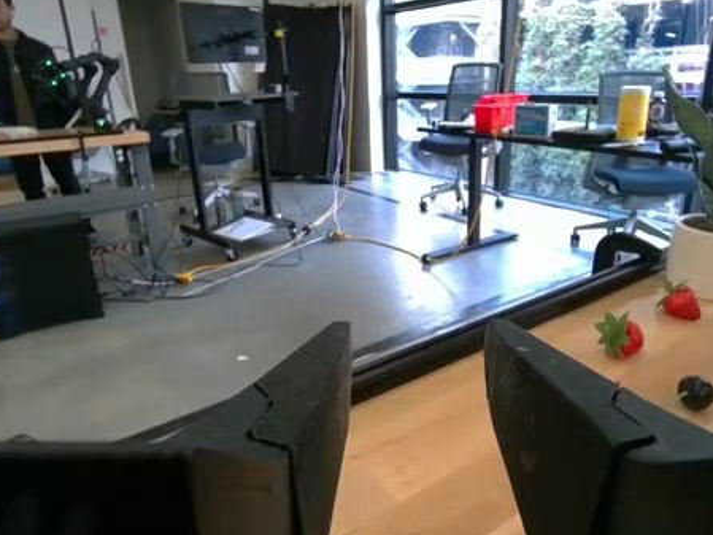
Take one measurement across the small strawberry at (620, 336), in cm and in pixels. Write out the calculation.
True size ≈ 4.3 cm
Opposite edges: (607, 314), (633, 356)
Size in pixels = √((633 − 607)² + (356 − 314)²) = 49 px
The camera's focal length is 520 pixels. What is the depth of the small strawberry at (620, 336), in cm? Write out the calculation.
Distance from the camera = focal length × true size / size in pixels = 520 × 4.3 / 49 = 45.6 cm
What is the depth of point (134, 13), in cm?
372.7
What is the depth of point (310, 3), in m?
4.430
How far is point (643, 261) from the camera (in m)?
0.621
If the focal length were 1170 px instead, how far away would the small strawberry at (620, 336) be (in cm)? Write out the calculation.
Distance from the camera = focal length × true size / size in pixels = 1170 × 4.3 / 49 = 102.7 cm
